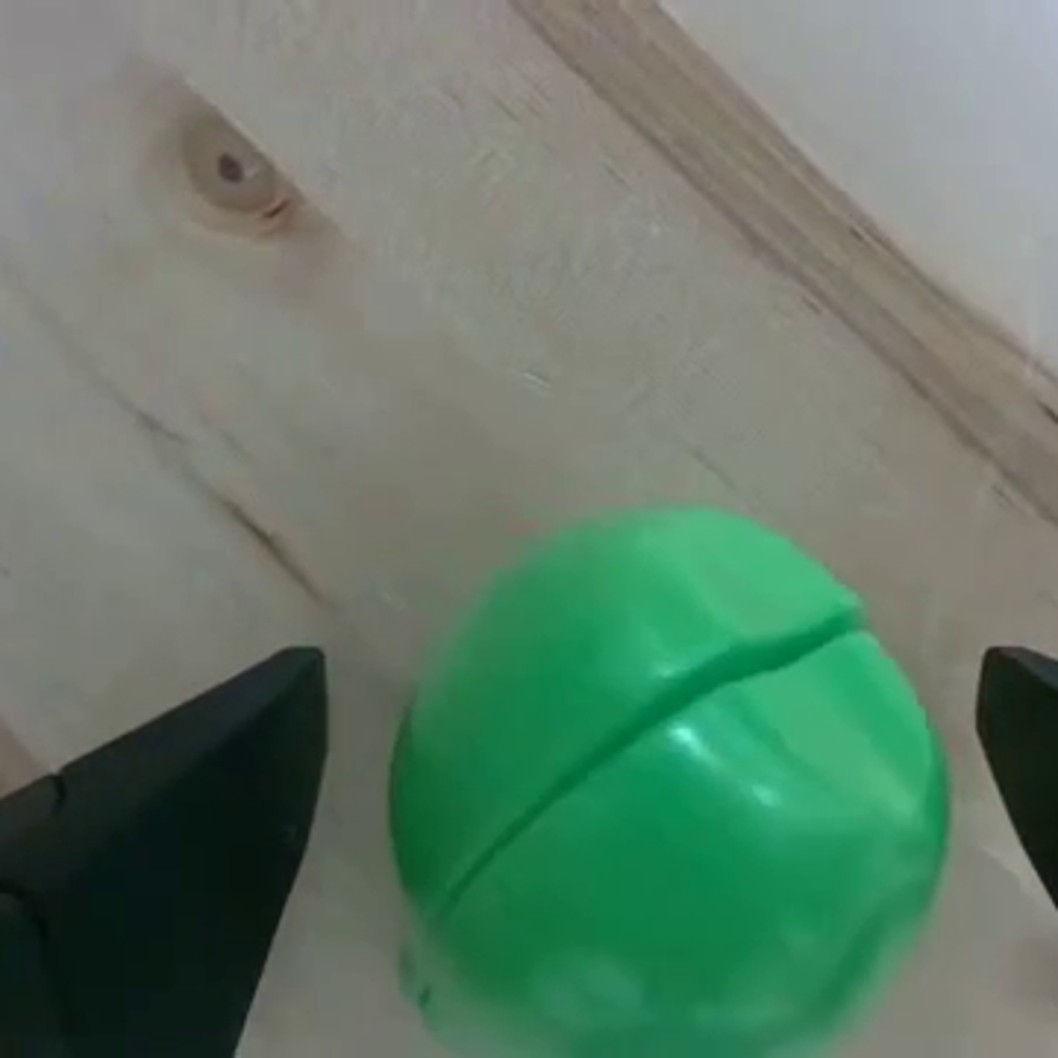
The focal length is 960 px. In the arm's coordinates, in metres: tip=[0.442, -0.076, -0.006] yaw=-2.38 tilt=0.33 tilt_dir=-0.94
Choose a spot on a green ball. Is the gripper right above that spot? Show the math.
Green ball: at (668, 780)
Spot straight below the gripper: (684, 687)
Gap right in the image ≈ -0.005 m
Gap up in the image ≈ -0.004 m
Image right, in the arm's axes = (cos(yaw), sin(yaw)) = (cos(-2.38), sin(-2.38)) = (-0.724, -0.690)
Image up, in the arm's axes = (-sin(yaw), cos(yaw)) = (0.690, -0.724)
Move = gap right × image right + gap up × image up = -0.005 × (-0.724, -0.690) + (-0.004) × (0.690, -0.724) = (0.001, 0.006) m
Goal = tip + move = (0.442, -0.076) + (0.001, 0.006) = (0.443, -0.070) m
Distance to move = √(0.001² + 0.006²) = 0.006 m
Lined up (within 0.02 m)? 0.006 < 0.02, so yes
